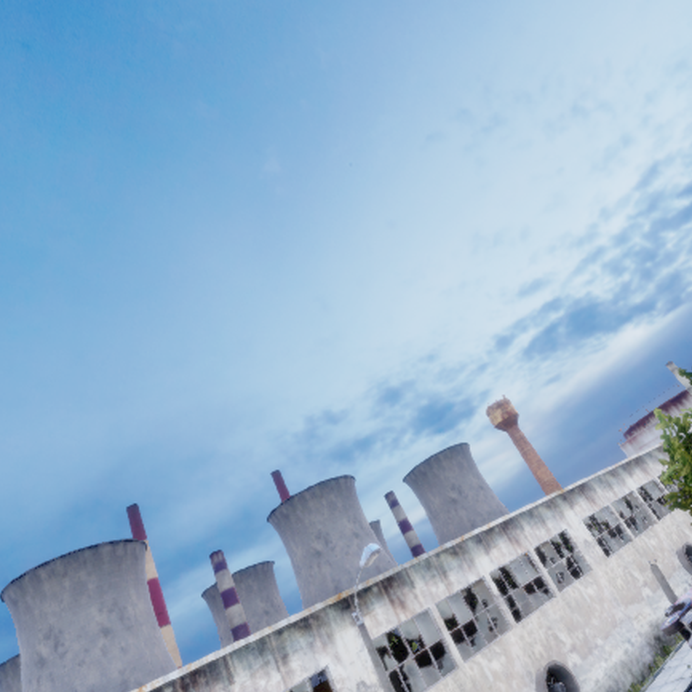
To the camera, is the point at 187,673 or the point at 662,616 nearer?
the point at 187,673

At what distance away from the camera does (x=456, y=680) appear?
21488 mm

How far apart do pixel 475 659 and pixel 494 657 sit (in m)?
1.13

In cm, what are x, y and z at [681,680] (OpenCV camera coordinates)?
(1602, 1603, 2346)

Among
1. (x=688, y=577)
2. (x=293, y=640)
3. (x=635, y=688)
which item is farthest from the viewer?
(x=688, y=577)

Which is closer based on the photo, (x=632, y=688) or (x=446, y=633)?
(x=446, y=633)

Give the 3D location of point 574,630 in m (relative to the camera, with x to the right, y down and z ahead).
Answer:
(11.97, 14.96, 25.97)

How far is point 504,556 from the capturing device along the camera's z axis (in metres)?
27.0

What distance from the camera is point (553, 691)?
74.8ft

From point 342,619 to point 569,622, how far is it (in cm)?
1333

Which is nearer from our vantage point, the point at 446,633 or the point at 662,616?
the point at 446,633

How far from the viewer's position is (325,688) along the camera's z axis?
84.6ft

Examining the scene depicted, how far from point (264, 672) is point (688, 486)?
53.0ft

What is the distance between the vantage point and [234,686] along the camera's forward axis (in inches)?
704

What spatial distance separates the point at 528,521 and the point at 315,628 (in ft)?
49.6

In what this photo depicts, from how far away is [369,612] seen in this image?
2172 cm

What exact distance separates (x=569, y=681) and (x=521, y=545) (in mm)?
6538

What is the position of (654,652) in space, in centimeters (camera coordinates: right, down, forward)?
(1709, 1710, 2730)

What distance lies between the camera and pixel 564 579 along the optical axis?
53.0 metres

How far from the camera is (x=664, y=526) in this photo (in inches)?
1398

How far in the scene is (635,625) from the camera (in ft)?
92.2

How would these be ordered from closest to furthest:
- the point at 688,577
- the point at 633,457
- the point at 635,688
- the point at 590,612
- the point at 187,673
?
1. the point at 187,673
2. the point at 635,688
3. the point at 590,612
4. the point at 688,577
5. the point at 633,457

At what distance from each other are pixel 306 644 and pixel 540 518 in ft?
55.6
